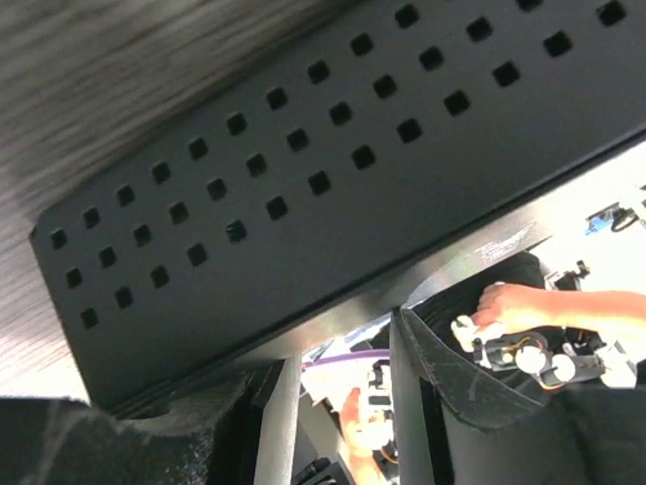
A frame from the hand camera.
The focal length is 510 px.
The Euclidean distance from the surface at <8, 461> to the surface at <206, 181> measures 3.5 cm.
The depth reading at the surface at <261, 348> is 6.2 cm.
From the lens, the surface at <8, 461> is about 3.2 cm away.
